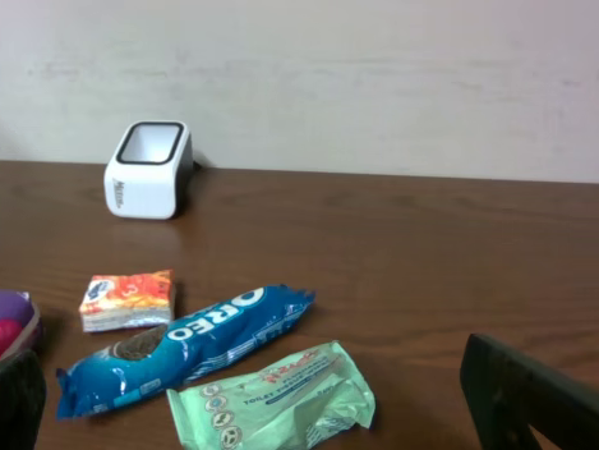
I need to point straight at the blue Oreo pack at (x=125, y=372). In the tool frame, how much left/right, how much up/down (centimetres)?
Left by 7.6 centimeters; down by 12.4 centimeters.
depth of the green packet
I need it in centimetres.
Approx. 23.5 centimeters.
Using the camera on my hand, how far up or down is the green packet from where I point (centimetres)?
Down by 12.3 centimeters.
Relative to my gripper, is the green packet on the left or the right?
Right.
